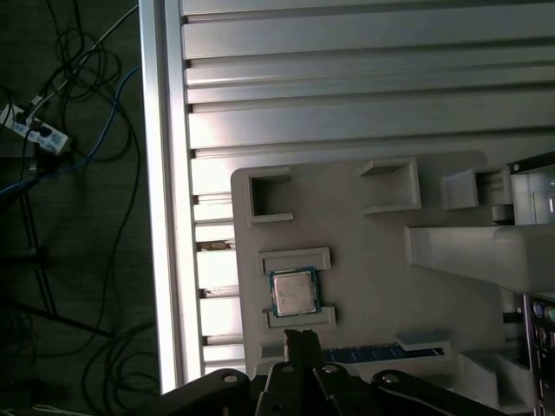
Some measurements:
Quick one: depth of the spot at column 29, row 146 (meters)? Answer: around 1.091 m
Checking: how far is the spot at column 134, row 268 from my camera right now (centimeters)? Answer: around 112.2 cm
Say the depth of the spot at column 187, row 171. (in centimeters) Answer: around 29.4 cm
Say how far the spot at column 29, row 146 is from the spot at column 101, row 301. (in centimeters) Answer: around 55.0 cm
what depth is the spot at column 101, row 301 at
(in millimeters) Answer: around 1120 mm
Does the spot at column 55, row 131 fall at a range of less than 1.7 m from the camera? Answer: yep
